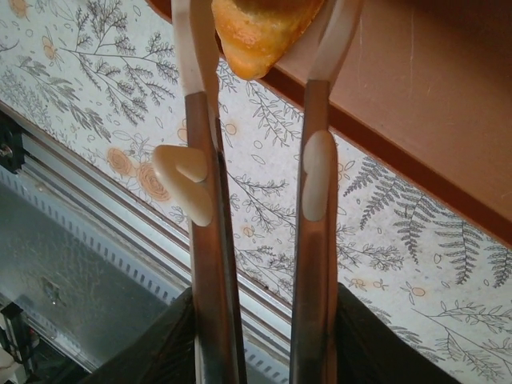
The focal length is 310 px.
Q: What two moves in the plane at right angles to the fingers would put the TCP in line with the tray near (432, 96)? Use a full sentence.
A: The gripper is lined up with the tray near (432, 96) once it moves 8.5 cm right and 4.6 cm up.
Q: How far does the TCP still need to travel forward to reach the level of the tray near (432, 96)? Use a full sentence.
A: The forward distance from the fingertips along the gripper's axis to the tray near (432, 96) is 8.8 cm.
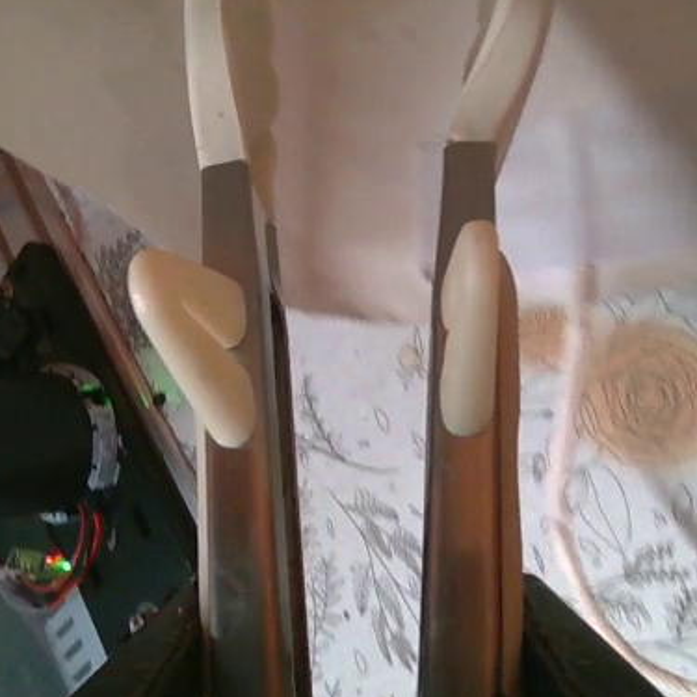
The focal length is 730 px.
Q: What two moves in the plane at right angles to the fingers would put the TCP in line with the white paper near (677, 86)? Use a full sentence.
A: The gripper is lined up with the white paper near (677, 86) once it moves 8.4 cm right and 5.4 cm up.
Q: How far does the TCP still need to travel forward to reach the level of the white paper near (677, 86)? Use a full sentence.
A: The forward distance from the fingertips along the gripper's axis to the white paper near (677, 86) is 12.9 cm.
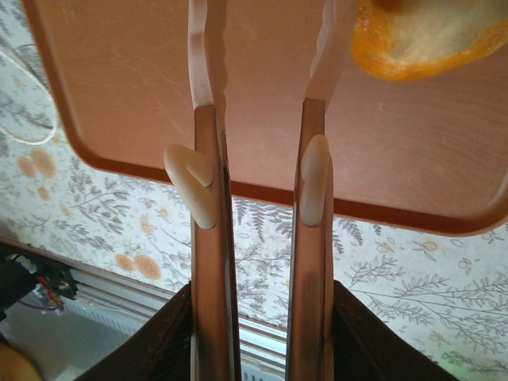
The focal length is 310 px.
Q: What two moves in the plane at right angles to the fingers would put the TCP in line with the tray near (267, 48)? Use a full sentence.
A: The gripper is lined up with the tray near (267, 48) once it moves 0.5 cm right and 6.6 cm up.
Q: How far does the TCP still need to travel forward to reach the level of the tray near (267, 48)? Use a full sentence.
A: The forward distance from the fingertips along the gripper's axis to the tray near (267, 48) is 15.4 cm.
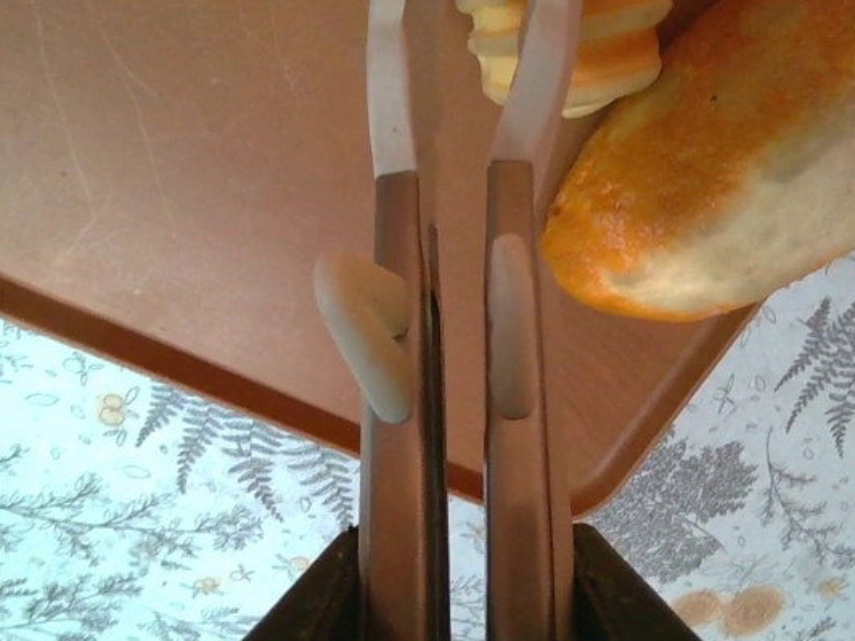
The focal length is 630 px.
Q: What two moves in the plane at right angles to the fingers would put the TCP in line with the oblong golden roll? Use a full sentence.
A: The gripper is lined up with the oblong golden roll once it moves 8.3 cm right and 4.6 cm up.
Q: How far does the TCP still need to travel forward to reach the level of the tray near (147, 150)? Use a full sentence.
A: The forward distance from the fingertips along the gripper's axis to the tray is 13.7 cm.
